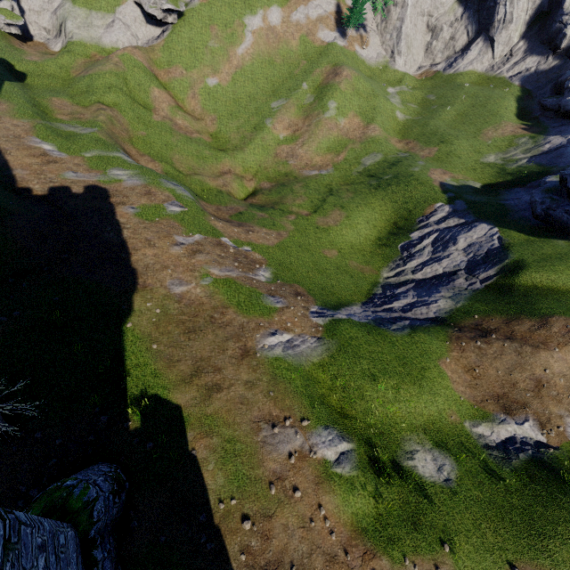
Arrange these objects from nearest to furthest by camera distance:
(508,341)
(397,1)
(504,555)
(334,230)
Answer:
(504,555) → (508,341) → (334,230) → (397,1)

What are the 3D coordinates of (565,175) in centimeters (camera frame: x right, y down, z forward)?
(2770, -1075, 2809)

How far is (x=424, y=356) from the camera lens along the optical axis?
19.1 metres

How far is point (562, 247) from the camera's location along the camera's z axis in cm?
2562

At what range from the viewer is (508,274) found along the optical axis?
2498 centimetres

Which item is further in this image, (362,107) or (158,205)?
(362,107)

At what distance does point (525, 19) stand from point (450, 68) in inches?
506

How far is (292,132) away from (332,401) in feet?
145

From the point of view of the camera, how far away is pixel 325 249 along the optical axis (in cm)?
3231

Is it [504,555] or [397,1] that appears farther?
[397,1]

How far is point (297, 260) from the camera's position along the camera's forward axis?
1155 inches

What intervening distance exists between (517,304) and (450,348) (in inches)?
301

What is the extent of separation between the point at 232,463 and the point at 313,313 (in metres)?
11.9

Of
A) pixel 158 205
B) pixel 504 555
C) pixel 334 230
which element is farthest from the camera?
pixel 334 230

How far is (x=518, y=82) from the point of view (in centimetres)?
5147

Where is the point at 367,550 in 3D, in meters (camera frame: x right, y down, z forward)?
(3.31, 10.67, 11.44)

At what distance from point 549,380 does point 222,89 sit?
184ft

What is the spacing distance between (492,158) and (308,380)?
46935 millimetres

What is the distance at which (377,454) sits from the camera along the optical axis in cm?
1495

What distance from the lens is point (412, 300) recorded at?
26.1 metres

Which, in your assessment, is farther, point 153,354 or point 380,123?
point 380,123

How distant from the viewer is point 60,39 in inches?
1716

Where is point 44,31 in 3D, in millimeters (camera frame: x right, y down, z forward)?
(-37247, -39174, 44062)
